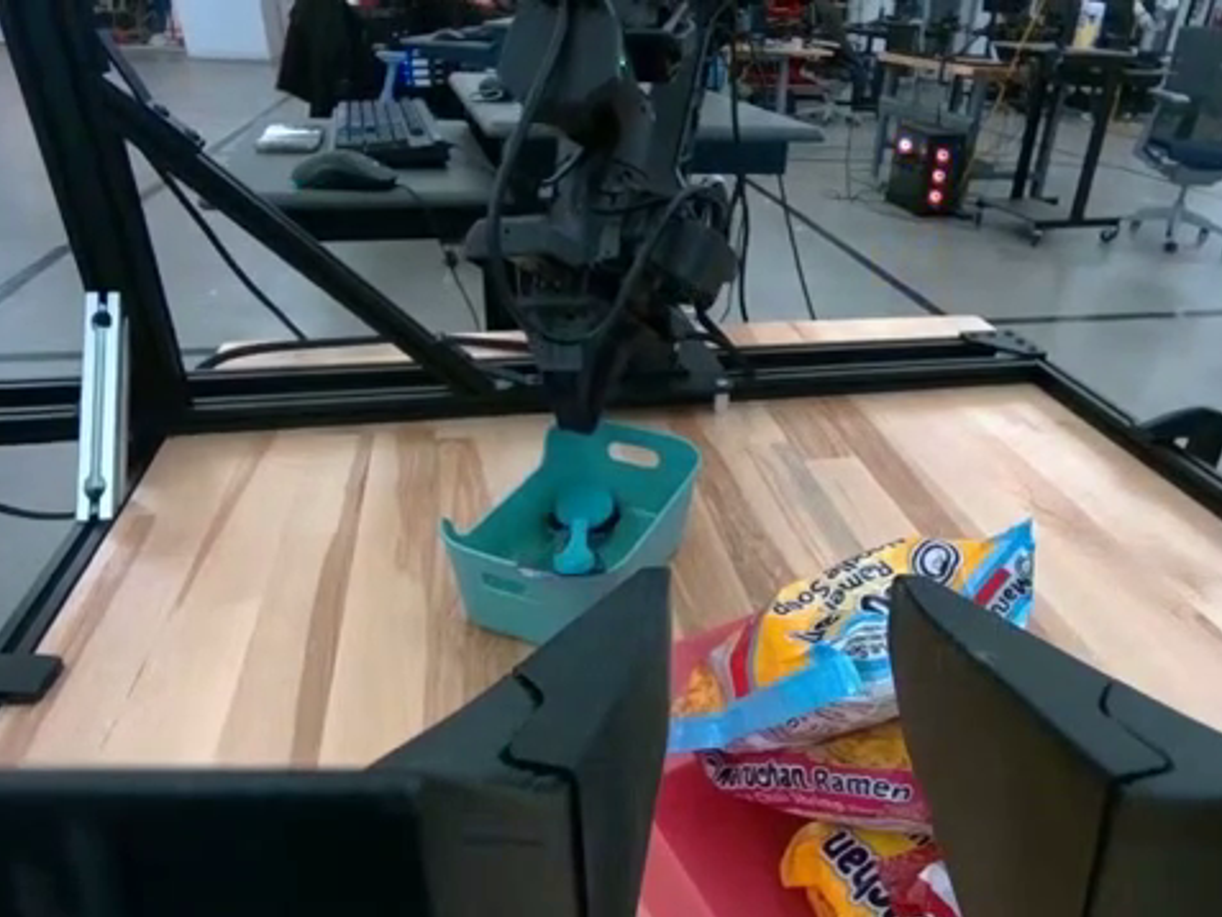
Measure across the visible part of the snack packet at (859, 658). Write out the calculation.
Real span ≈ 6.0 cm
Edge pixels: (821, 573), (887, 718)
Span in the image = √((887 − 821)² + (718 − 573)²) = 159 px
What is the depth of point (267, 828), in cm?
3.4
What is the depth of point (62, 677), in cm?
39.7
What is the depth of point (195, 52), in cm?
473.3
